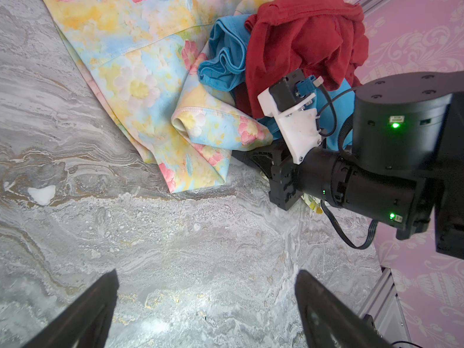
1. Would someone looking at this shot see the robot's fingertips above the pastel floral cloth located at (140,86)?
no
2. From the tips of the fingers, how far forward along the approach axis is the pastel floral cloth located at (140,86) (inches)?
8 inches
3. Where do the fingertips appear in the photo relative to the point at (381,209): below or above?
below
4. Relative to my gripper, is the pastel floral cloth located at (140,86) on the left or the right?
left
